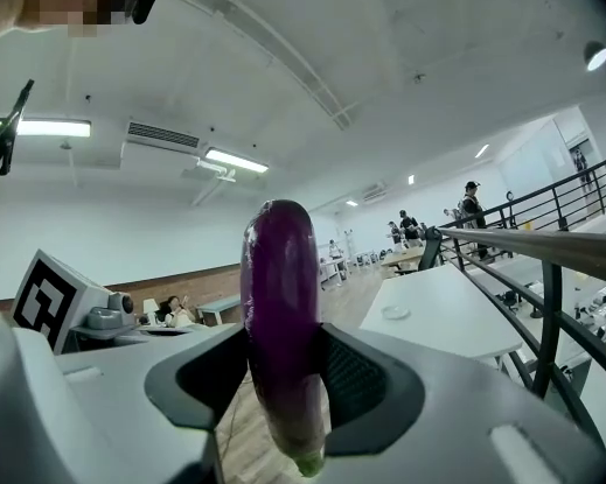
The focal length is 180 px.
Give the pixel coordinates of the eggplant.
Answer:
(281, 317)

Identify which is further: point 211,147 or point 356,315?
point 356,315

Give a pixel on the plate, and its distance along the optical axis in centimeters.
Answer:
[396, 313], 81.0 centimeters

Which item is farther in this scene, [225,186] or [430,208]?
[430,208]

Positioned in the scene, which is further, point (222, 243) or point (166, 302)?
point (222, 243)

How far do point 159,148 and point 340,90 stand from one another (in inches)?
110.04

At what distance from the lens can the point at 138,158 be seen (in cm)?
152.2

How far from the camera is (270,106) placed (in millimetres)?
2284

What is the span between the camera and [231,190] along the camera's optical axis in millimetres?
3941

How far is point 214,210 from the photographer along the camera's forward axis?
366.1cm

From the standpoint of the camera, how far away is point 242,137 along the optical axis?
8.772ft

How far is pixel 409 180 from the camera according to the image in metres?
6.041

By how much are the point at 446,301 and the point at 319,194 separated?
3.397m

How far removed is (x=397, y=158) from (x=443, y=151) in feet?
2.804

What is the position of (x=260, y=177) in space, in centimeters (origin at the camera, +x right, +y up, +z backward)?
(-98.7, 153.7, -397.6)

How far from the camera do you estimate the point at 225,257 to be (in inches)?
144.56

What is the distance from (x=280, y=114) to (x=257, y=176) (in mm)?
1596

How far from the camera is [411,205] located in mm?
6150

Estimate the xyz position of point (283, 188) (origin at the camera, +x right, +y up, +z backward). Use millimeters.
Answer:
(-491, 1361, -4320)
